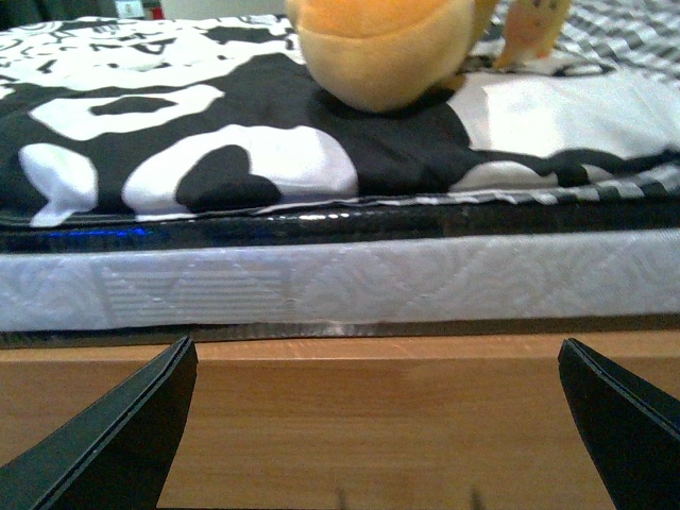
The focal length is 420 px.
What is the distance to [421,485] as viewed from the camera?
1.009 ft

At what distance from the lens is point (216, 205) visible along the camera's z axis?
220 millimetres

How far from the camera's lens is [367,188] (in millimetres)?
220

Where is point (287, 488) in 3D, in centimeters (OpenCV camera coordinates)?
(-4.0, 17.3, 31.7)

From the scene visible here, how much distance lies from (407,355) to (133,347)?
17.0 cm

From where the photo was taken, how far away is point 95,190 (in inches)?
8.73

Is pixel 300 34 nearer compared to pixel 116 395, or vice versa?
pixel 116 395

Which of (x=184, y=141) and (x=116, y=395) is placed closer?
(x=116, y=395)

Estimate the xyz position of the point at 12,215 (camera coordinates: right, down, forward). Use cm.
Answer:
(-18.3, -2.5, 23.4)

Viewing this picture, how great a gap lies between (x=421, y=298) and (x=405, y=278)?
0.02 meters

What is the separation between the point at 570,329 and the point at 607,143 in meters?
0.11

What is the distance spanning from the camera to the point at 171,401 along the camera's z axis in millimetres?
84

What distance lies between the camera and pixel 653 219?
21.6cm

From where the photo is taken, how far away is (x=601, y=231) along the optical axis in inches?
8.70

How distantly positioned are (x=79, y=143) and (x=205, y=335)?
13.2 cm

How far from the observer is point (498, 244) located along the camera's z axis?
0.22 metres

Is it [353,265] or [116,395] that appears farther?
[353,265]

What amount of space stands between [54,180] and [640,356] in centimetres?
33.6

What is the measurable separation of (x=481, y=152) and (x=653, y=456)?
172 millimetres

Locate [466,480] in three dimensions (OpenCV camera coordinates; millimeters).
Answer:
(91, 158, 301)

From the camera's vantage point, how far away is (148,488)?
0.08 metres
